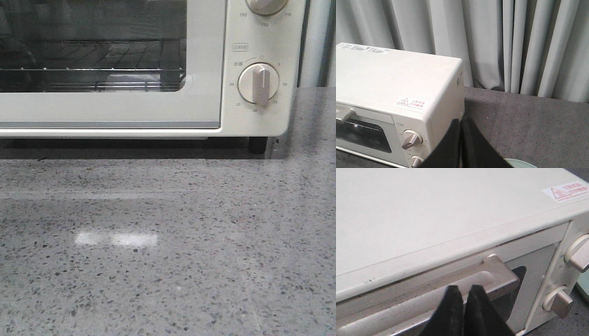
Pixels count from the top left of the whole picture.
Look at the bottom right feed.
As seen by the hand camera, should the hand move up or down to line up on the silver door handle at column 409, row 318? down
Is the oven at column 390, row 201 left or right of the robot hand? left
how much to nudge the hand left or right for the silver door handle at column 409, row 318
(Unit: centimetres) left 3.0
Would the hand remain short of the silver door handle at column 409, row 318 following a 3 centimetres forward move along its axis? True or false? true
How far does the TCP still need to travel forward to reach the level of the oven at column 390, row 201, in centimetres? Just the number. 13.0
